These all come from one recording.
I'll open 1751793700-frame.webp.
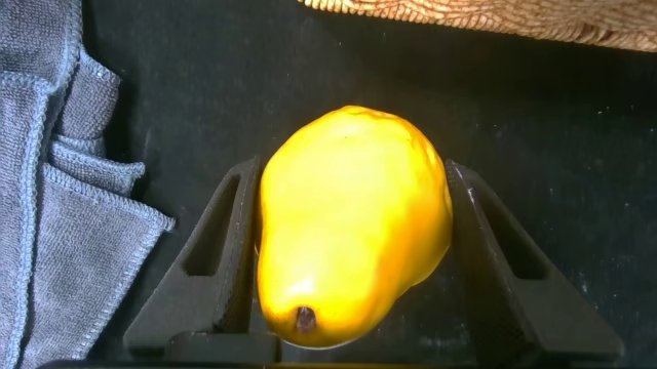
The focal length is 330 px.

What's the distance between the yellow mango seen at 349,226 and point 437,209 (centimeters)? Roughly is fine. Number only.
4
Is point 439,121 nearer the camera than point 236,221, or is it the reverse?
point 236,221
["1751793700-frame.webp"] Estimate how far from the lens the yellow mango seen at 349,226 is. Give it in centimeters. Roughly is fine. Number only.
9
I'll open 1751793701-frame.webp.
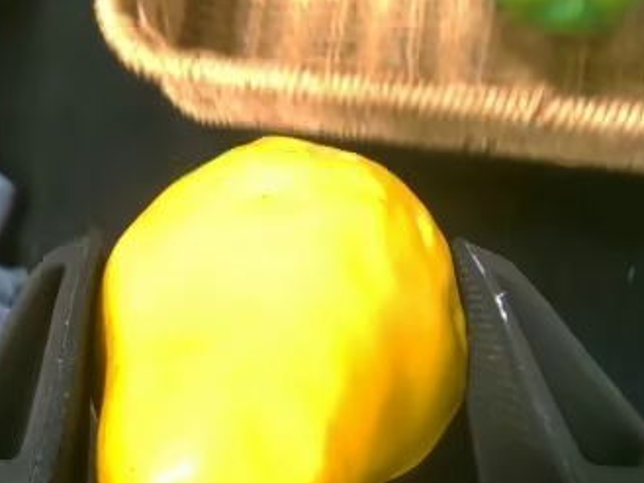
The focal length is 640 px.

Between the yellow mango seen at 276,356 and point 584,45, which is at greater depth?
point 584,45
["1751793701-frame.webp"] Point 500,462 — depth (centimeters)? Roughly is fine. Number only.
11
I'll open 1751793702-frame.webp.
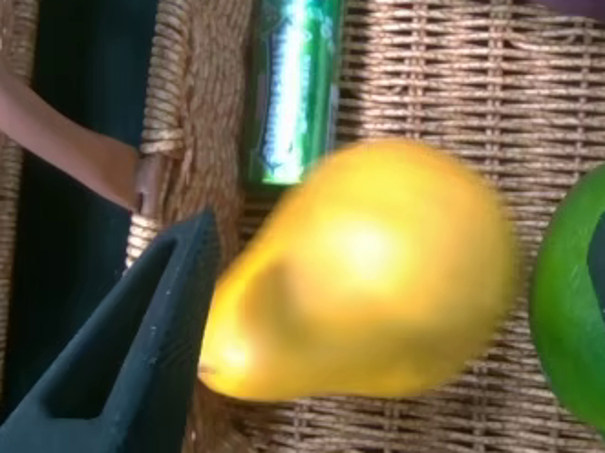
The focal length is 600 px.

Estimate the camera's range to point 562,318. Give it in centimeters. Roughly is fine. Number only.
15
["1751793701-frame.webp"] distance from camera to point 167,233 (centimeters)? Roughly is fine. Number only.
11
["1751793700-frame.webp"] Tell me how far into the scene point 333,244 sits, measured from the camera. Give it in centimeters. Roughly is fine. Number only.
9
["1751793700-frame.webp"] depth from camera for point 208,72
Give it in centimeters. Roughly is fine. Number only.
14
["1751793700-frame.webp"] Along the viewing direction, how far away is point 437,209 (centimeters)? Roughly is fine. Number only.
11
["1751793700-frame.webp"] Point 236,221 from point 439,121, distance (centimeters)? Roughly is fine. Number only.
9
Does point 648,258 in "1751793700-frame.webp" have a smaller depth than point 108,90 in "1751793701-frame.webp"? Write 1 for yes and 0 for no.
1
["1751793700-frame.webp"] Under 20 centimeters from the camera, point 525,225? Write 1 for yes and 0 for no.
1
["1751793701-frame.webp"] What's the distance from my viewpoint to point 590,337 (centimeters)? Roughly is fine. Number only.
25
